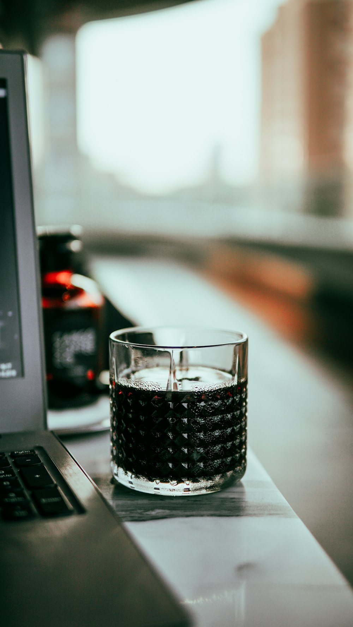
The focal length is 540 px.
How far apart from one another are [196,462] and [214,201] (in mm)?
4078

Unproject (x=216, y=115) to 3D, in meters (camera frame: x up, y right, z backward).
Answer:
(1.68, 0.34, -4.62)

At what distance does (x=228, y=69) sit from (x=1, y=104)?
449 centimetres

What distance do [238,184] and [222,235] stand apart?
747 millimetres

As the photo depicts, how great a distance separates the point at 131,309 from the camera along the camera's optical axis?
1.01 meters

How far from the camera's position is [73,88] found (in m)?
3.65

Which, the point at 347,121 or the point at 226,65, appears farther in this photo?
the point at 226,65

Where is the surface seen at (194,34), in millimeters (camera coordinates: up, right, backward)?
(2296, 147, -4480)

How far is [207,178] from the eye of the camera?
4.24 metres

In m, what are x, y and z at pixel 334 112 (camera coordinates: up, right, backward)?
(1.45, 1.14, -3.92)

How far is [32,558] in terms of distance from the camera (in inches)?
7.9

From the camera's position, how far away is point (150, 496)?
1.02 feet

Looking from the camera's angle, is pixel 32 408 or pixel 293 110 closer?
pixel 32 408

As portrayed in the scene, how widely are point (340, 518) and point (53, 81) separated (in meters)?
3.72

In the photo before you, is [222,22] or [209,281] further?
[222,22]

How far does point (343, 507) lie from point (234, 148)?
4.01m

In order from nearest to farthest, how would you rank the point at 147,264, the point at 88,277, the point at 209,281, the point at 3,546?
the point at 3,546, the point at 88,277, the point at 209,281, the point at 147,264

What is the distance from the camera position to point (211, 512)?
29 cm

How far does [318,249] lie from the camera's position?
2.16 m

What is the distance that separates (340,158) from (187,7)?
2.16 m

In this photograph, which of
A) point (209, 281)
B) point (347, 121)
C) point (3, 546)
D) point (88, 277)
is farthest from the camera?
point (347, 121)

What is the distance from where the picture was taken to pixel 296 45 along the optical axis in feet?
12.7

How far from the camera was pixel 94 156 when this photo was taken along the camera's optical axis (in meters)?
4.56
